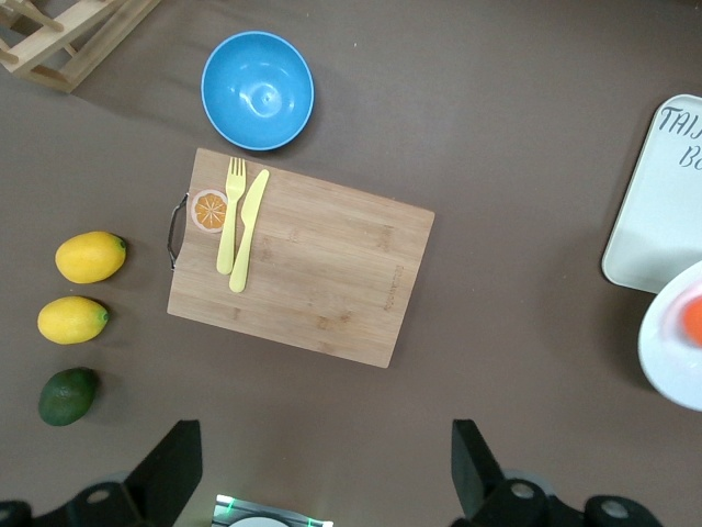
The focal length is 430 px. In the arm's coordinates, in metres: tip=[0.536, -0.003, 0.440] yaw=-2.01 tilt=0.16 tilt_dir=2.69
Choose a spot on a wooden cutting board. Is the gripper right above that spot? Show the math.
Wooden cutting board: at (337, 251)
Spot straight below the gripper: (346, 236)
Offset right in the image: about -0.013 m
Offset up in the image: about -0.021 m
Image right, in the arm's axes = (cos(yaw), sin(yaw)) = (cos(-2.01), sin(-2.01)) = (-0.425, -0.905)
Image up, in the arm's axes = (-sin(yaw), cos(yaw)) = (0.905, -0.425)
Move = offset right * image right + offset up * image up = -0.013 * (-0.425, -0.905) + (-0.021) * (0.905, -0.425) = (-0.013, 0.021) m
Target = tip + move = (0.536, -0.003) + (-0.013, 0.021) = (0.523, 0.018) m
Length of the move = sqrt((-0.013)^2 + 0.021^2) = 0.025 m
Lined up (within 0.02 m)? 0.025 >= 0.02, so no
